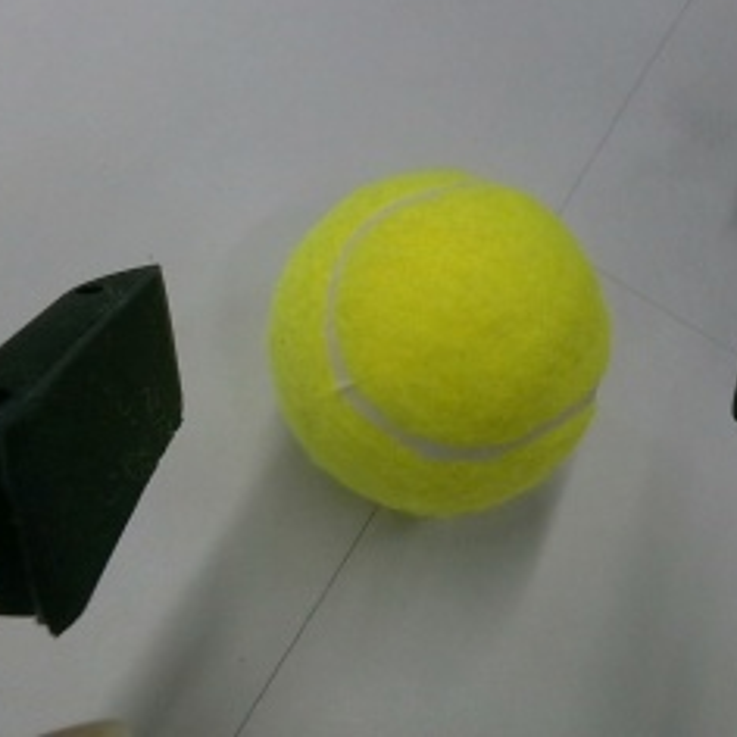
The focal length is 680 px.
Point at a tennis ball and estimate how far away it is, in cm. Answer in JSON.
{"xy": [441, 320], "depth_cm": 10.5}
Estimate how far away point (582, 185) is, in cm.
21.7
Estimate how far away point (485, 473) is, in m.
0.115
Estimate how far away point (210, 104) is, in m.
0.198
